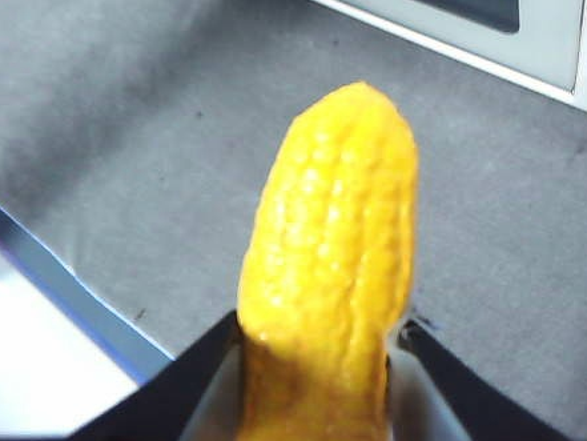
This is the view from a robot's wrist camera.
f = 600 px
Pick the nearer of point (91, 285) and point (258, 257).
point (258, 257)
Pick the nearer of point (497, 273) and point (364, 96).
point (364, 96)
Pick the nearer of point (257, 440) and point (537, 400).
point (257, 440)
